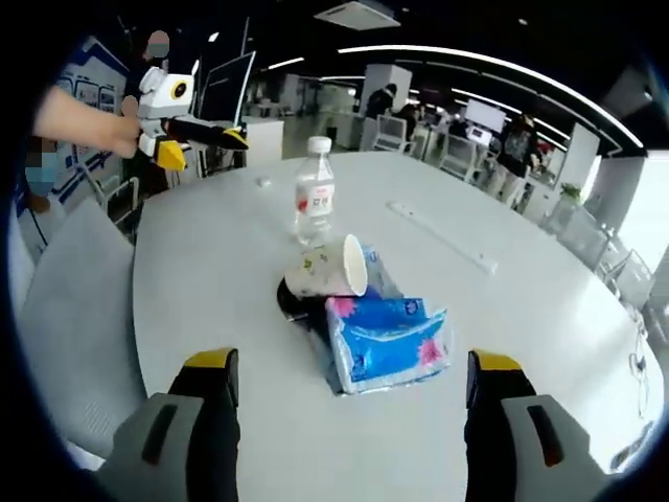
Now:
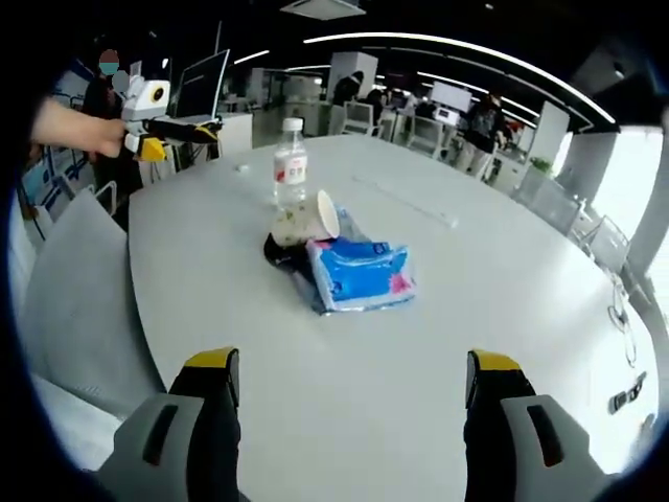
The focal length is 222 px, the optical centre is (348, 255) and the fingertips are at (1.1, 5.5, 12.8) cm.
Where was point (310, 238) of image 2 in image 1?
[331, 296]
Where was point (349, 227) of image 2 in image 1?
[379, 275]
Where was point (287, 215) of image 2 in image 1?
[306, 263]
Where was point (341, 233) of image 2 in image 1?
[369, 284]
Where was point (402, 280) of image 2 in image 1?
[434, 347]
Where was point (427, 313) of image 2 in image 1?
[458, 379]
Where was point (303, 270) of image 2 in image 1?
[320, 330]
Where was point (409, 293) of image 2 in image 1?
[440, 363]
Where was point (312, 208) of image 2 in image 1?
[335, 260]
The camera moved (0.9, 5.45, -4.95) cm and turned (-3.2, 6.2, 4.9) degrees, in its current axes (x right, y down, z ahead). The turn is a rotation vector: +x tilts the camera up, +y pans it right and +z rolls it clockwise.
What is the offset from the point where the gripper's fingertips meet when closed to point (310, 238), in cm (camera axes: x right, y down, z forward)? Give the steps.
Same point in image 1: (331, 296)
Lens distortion: small
With the camera's turn undone = (331, 296) rotated by (3.2, -6.2, -4.9) degrees = (310, 286)
Disparity in y = 286 - 238 = 48 px
Pixels from centre = 286 - 255 = 31 px
Depth = (focal length · move down - pixels from centre · move ahead) / disparity = (222 · 5.45 - 31 · (-4.95)) / 48 = (1209.9 - (-153.45)) / 48 = 1363.35 / 48 = 28.4 cm
Right of the camera = (x - centre x) · depth / focal length = (310 - 348) · 28.4 / 222 = -4.9 cm
Down from the camera = (y - centre y) · depth / focal length = (238 - 255) · 28.4 / 222 = -2.2 cm
From the fingertips = (right, down, depth) - fingertips = (-4.9, -2.2, 28.4) - (1.1, 5.5, 12.8) = (-6.0, -7.7, 15.6) cm
Between the fingers? no
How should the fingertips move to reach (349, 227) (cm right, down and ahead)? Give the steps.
Same point in image 1: (379, 275)
Lens distortion: small
With the camera's turn undone = (379, 275) rotated by (3.2, -6.2, -4.9) degrees = (356, 261)
Disparity in y = 261 - 227 = 34 px
Pixels from centre = 261 - 255 = 6 px
Depth = (focal length · move down - pixels from centre · move ahead) / disparity = (222 · 5.45 - 6 · (-4.95)) / 34 = (1209.9 - (-29.7)) / 34 = 1239.6 / 34 = 36.5 cm
Right of the camera = (x - centre x) · depth / focal length = (349 - 348) · 36.5 / 222 = 0.2 cm
Down from the camera = (y - centre y) · depth / focal length = (227 - 255) · 36.5 / 222 = -4.6 cm
From the fingertips = (right, down, depth) - fingertips = (0.2, -4.6, 36.5) - (1.1, 5.5, 12.8) = (-0.9, -10.1, 23.7) cm
Between the fingers? no
